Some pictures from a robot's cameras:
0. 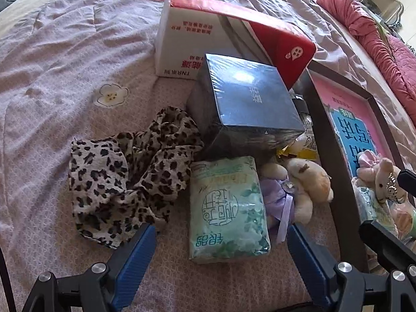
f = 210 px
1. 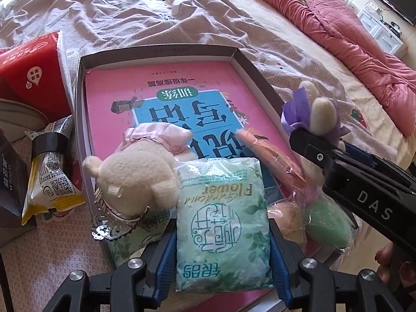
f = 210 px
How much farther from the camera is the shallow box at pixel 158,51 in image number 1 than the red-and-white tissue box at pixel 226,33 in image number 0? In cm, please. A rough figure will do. 6
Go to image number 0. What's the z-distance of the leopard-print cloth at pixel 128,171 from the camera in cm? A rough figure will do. 14
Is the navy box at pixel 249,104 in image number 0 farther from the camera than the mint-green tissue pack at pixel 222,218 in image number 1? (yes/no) yes
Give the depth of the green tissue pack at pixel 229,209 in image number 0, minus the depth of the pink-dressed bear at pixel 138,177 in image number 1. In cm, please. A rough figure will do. 3
